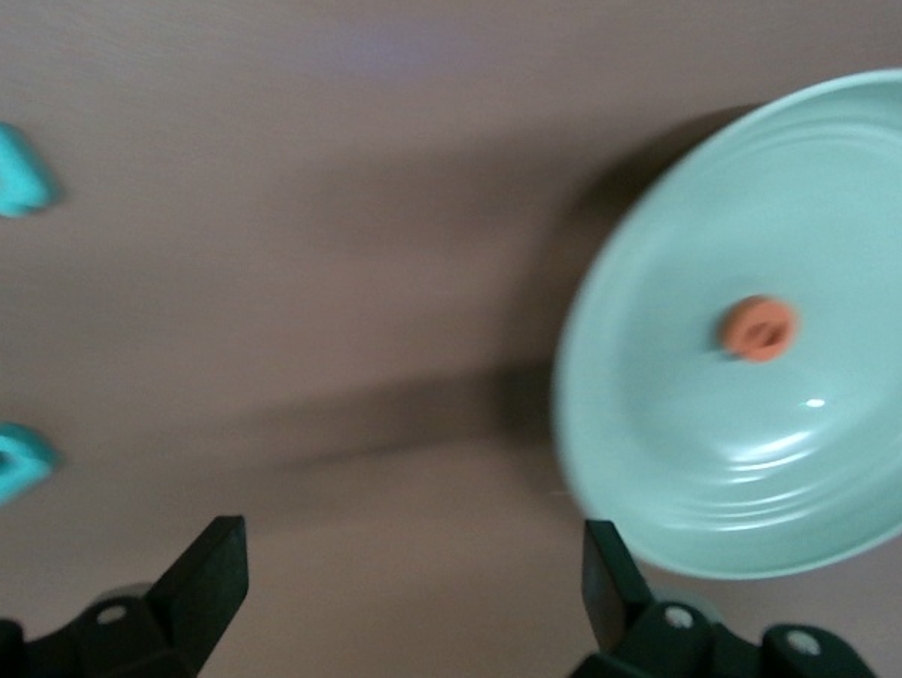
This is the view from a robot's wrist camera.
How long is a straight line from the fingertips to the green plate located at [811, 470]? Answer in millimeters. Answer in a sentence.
The gap is 186 millimetres.

